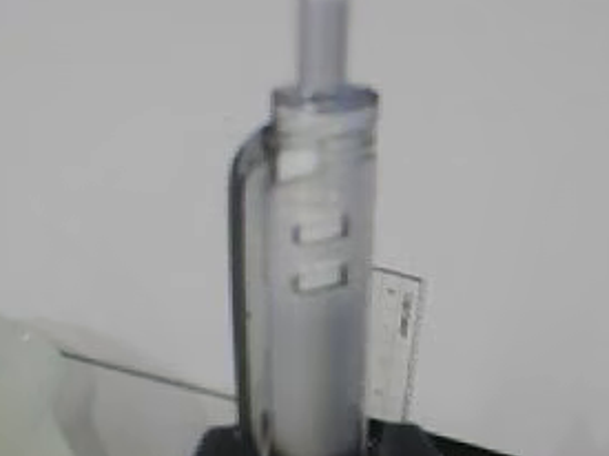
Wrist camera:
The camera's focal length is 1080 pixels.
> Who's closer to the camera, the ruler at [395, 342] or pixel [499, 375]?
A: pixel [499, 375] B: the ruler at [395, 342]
B: the ruler at [395, 342]
